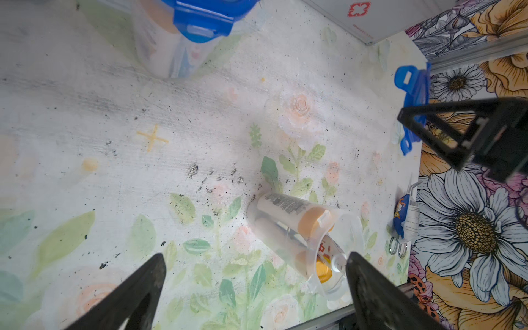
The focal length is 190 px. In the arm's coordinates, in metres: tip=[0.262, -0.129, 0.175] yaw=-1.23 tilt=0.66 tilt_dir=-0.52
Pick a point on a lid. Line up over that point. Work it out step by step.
Lid: at (204, 19)
Going straight down, the gripper lands at: (192, 195)
Offset right in the picture: about -0.018 m, after correcting for the viewing angle (in raw pixels, the point is right of the landing spot)
Offset up in the picture: about 0.124 m
Picture right, in the arm's axes = (cos(yaw), sin(yaw)) = (cos(-1.23), sin(-1.23)) = (0.334, -0.942)
Picture up, in the arm's axes = (-sin(yaw), cos(yaw)) = (0.942, 0.334)
Move = offset right * picture right + offset up * picture up = -0.018 * (0.334, -0.942) + 0.124 * (0.942, 0.334) = (0.111, 0.058) m
New position = tip + move = (0.262, -0.129) + (0.111, 0.058) = (0.373, -0.071) m
Length of the move = sqrt(0.111^2 + 0.058^2) = 0.125 m
Lined up before the move (within 0.02 m)? 0.125 >= 0.02, so no
